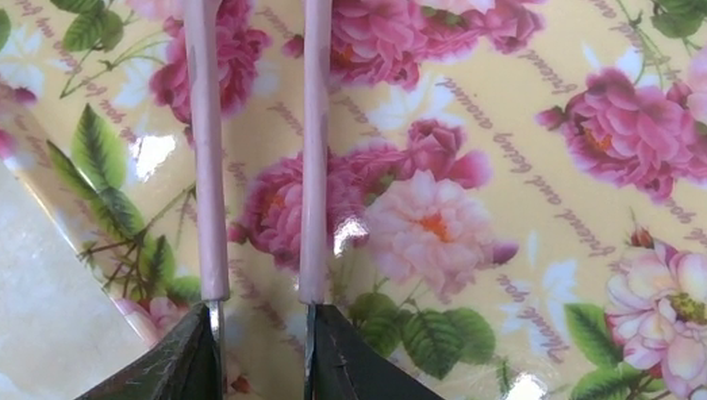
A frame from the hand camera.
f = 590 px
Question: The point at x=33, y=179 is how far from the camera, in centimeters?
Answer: Approx. 14.4 cm.

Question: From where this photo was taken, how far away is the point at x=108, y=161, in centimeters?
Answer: Approx. 15.8 cm.

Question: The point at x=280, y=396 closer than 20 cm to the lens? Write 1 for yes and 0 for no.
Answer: 1

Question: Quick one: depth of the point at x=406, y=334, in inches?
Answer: Approx. 5.9 in.

